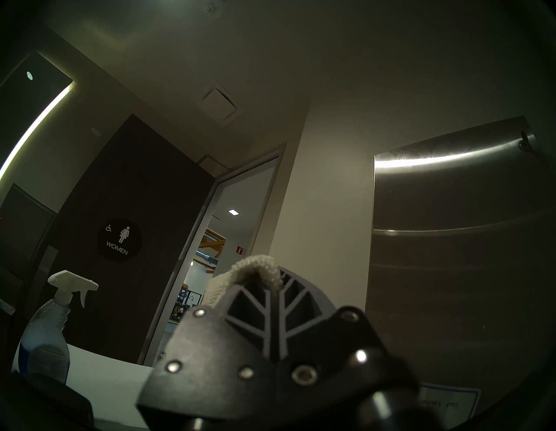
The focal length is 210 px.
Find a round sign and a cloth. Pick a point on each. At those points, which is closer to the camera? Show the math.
Round sign: pixel (120, 238), depth ≈ 136.8 cm
Cloth: pixel (263, 265), depth ≈ 9.2 cm
Compare the depths: 9.2 < 136.8
Answer: cloth
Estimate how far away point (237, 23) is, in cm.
110.7
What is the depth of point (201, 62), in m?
1.375
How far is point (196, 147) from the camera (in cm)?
196.4
